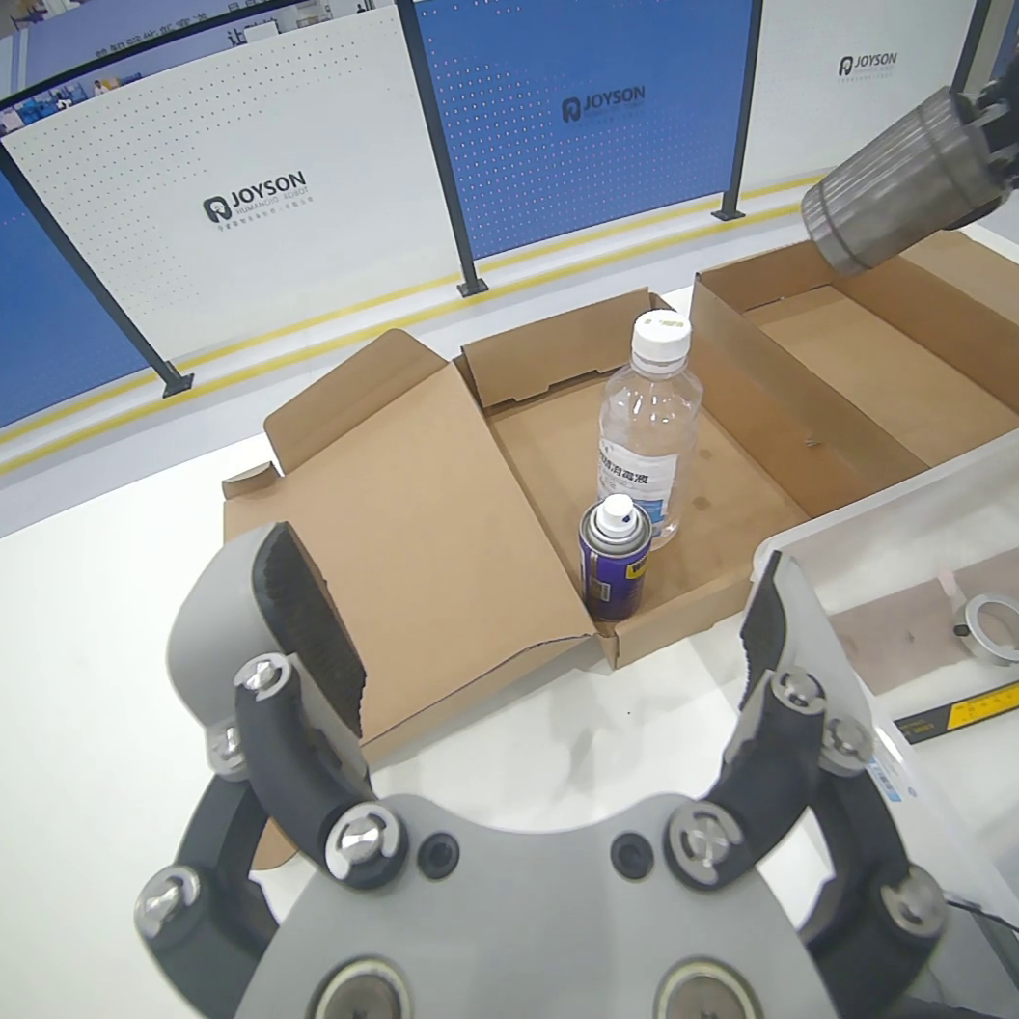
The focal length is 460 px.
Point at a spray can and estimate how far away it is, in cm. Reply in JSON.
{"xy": [615, 532], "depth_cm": 26.5}
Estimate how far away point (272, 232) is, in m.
1.843
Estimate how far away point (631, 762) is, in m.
0.290
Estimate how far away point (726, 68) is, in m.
1.899
